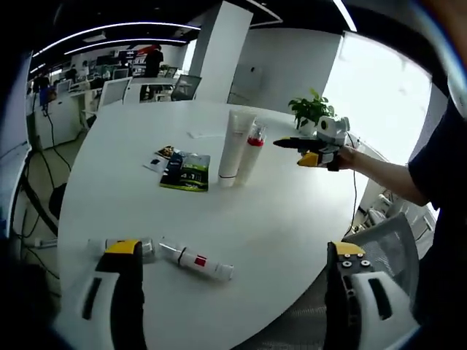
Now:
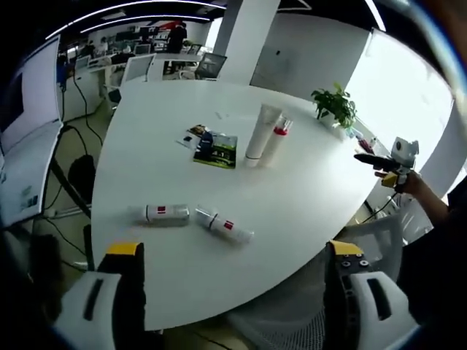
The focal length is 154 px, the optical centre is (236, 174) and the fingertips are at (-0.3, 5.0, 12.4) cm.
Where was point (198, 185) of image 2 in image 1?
[165, 214]
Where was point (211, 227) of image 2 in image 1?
[180, 264]
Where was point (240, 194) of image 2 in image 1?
[214, 220]
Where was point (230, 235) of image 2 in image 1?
[205, 272]
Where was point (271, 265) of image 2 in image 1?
[261, 301]
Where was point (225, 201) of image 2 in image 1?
[196, 231]
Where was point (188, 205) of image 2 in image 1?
[151, 238]
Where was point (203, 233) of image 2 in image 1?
[173, 270]
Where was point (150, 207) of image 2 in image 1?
[109, 241]
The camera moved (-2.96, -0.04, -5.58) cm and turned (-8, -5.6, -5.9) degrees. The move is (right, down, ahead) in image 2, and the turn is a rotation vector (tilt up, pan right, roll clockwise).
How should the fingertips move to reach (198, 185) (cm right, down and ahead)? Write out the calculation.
Same point in image 1: (165, 214)
Lens distortion: too large to triangulate
Estimated depth: about 35.0 cm
Right of the camera: about -8.8 cm
Down from the camera: about 2.5 cm
Offset = (right, down, depth) - fingertips = (-8.8, 2.5, 35.0) - (-0.3, 5.0, 12.4) = (-8.5, -2.5, 22.6) cm
Between the fingers? no
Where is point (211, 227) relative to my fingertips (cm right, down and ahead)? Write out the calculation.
Same point in image 1: (180, 264)
Lens distortion: too large to triangulate
Estimated depth: about 27.7 cm
Right of the camera: about -4.8 cm
Down from the camera: about 10.0 cm
Offset = (right, down, depth) - fingertips = (-4.8, 10.0, 27.7) - (-0.3, 5.0, 12.4) = (-4.5, 5.0, 15.3) cm
Between the fingers? no
